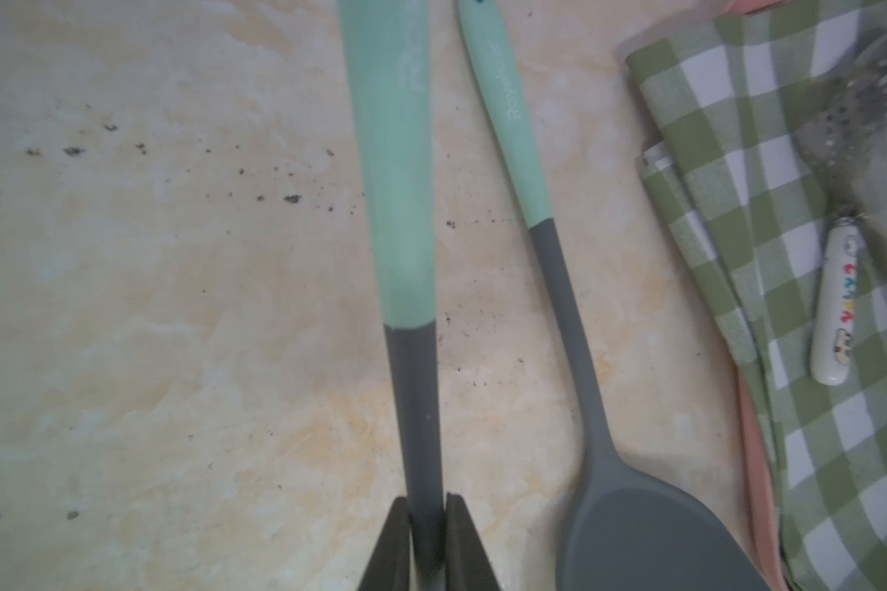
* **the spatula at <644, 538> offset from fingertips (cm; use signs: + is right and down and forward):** [+9.9, +6.8, +3.3]
